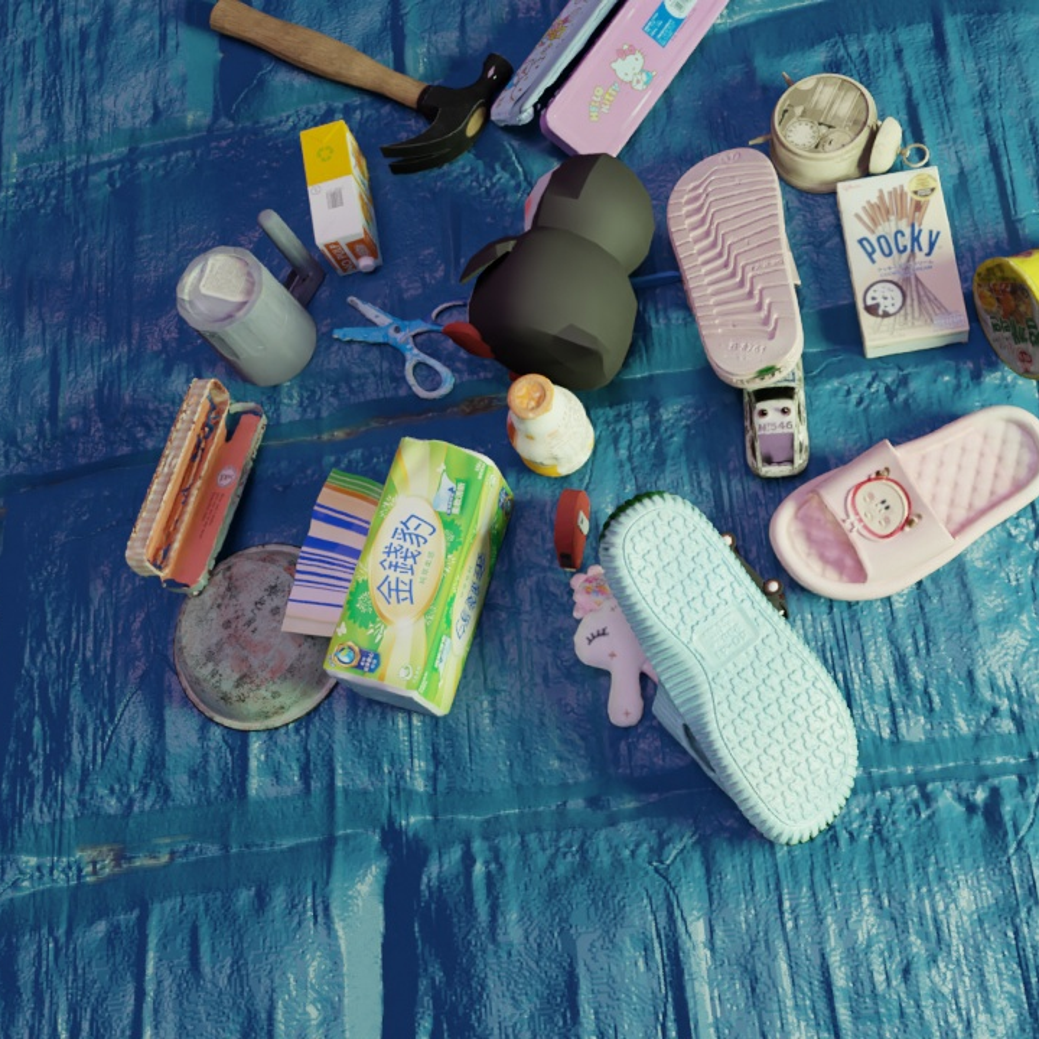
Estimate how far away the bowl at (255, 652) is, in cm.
106.6
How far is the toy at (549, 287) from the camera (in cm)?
103.6
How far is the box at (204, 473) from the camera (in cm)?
108.5
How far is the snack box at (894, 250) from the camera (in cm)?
106.2
